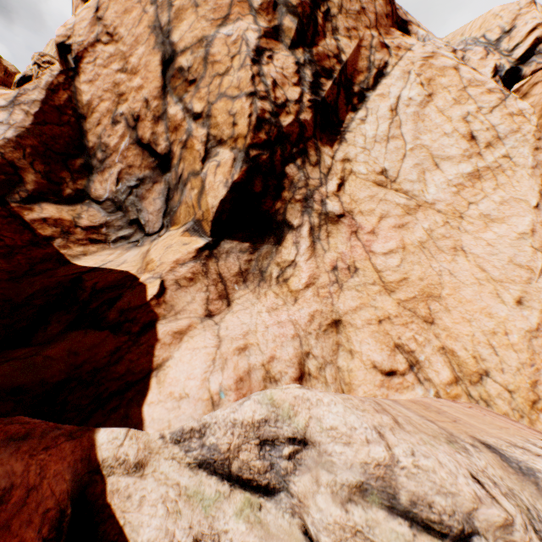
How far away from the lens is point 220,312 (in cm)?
924

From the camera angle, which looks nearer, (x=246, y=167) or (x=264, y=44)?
(x=246, y=167)

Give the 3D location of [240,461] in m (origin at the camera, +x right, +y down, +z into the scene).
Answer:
(-0.56, 3.44, 4.89)

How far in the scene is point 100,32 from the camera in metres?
13.6

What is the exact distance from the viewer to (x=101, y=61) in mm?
13453

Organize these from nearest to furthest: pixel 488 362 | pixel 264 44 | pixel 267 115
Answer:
pixel 488 362
pixel 267 115
pixel 264 44

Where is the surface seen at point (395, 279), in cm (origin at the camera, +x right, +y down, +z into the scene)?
(445, 32, 972)

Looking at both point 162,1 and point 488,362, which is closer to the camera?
point 488,362

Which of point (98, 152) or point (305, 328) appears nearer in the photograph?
point (305, 328)

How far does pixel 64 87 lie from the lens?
13.2 metres

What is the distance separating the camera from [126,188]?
13.1m

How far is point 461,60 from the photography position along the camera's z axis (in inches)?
619

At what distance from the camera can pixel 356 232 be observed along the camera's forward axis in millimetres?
10523

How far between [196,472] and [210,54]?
46.6 ft

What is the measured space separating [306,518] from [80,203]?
14479mm

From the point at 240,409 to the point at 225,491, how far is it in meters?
1.36

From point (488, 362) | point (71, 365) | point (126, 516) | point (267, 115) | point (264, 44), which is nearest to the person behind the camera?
point (126, 516)

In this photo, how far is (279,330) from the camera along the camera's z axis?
8422 mm

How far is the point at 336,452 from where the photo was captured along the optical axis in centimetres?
455

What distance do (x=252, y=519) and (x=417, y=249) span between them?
965 cm

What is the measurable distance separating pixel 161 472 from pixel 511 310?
1090 centimetres

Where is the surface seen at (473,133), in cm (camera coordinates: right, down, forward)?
(930, -631, 1242)

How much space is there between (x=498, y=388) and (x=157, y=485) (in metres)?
9.37
